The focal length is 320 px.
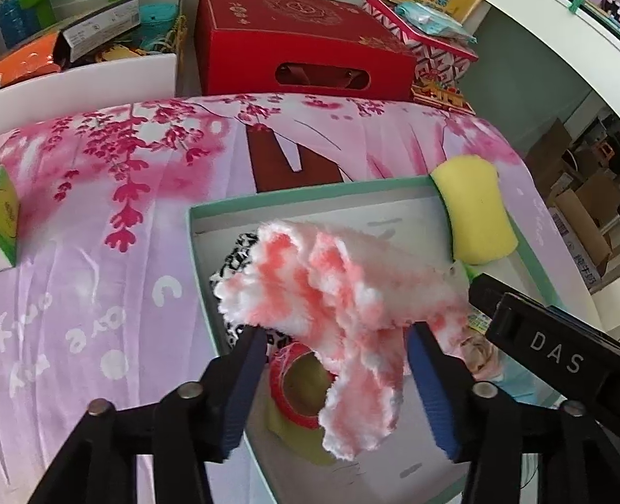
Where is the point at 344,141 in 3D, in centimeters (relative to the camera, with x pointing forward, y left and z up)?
(30.9, -3.4, 11.1)

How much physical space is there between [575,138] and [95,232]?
191.8 centimetres

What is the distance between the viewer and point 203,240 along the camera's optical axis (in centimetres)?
21.6

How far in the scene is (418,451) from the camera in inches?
6.89

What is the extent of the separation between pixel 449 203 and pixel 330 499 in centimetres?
24.6

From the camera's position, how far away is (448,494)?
0.466ft

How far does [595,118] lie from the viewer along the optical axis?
104.9 centimetres

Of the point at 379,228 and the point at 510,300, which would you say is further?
the point at 379,228

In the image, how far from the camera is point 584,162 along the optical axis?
1148mm

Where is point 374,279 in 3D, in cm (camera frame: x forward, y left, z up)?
(12.5, -2.5, -1.1)

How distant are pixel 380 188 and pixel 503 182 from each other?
0.224 metres

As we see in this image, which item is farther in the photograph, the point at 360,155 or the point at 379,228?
the point at 360,155

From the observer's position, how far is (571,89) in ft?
3.185

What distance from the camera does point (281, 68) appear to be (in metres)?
0.374

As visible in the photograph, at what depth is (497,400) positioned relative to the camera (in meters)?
0.065

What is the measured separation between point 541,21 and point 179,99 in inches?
24.52

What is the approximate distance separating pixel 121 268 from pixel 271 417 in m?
0.136

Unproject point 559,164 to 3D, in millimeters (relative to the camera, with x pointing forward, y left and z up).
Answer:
(1135, -1162, 414)

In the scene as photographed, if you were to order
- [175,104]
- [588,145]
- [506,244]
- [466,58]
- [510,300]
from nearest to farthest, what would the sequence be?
[510,300]
[506,244]
[175,104]
[466,58]
[588,145]

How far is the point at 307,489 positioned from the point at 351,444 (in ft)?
0.241

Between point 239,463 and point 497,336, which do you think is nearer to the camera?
point 497,336

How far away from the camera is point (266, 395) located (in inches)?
6.90

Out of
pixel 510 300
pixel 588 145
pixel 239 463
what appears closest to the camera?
pixel 510 300
